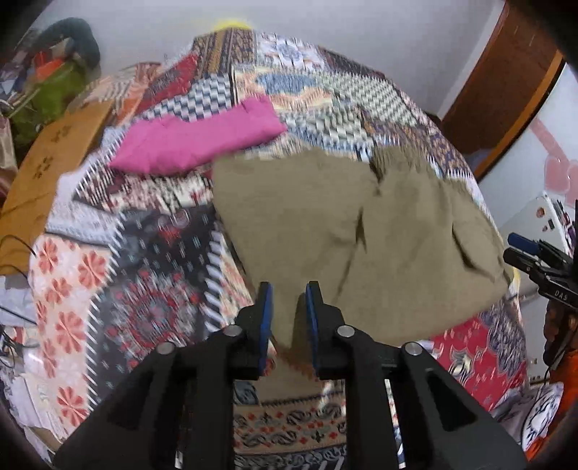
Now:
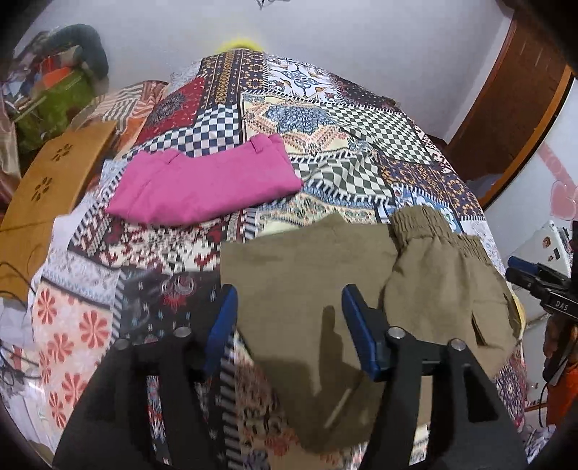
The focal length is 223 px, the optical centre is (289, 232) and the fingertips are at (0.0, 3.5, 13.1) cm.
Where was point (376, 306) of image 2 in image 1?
[355, 219]
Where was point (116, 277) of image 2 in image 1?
[116, 219]
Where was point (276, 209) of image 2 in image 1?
[264, 148]
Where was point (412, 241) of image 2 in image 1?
[389, 170]
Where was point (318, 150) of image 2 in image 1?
[303, 107]
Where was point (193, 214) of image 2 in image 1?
[189, 159]
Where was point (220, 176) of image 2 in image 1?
[213, 128]
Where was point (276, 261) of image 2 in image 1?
[263, 177]
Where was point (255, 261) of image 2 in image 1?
[242, 177]
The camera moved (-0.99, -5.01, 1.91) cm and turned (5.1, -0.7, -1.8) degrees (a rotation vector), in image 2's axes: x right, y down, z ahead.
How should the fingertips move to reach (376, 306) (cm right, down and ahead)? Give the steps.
Match in image 1: (355, 219)
Lens distortion: too large to triangulate
Estimated depth ≈ 15.3 cm
Right of the camera ≈ 6.6 cm
Down from the camera ≈ 5.5 cm
Offset = (right, down, depth) − fingertips = (6.6, 5.5, 15.3) − (0.0, 3.5, 13.1) = (6.6, 2.0, 2.2) cm
Would the fingertips close on that exact spot? no
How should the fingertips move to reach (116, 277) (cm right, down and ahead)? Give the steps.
Match in image 1: (116, 219)
Lens distortion: too large to triangulate
Estimated depth ≈ 17.4 cm
Right of the camera ≈ -17.9 cm
Down from the camera ≈ 4.6 cm
Offset = (right, down, depth) − fingertips = (-17.9, 4.6, 17.4) − (0.0, 3.5, 13.1) = (-17.9, 1.1, 4.3) cm
Would the fingertips close on that exact spot? no
